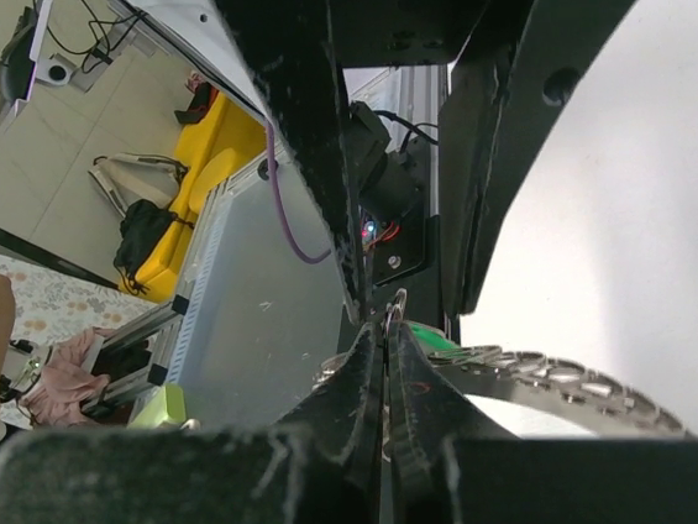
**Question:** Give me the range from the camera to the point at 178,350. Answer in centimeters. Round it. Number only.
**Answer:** 82

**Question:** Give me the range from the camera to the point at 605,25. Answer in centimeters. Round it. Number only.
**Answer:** 10

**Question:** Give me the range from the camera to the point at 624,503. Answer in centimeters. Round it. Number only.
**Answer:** 3

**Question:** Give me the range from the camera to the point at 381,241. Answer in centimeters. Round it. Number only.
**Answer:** 59

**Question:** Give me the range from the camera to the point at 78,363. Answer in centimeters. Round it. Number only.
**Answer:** 97

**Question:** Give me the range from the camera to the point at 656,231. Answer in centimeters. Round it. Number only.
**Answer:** 37

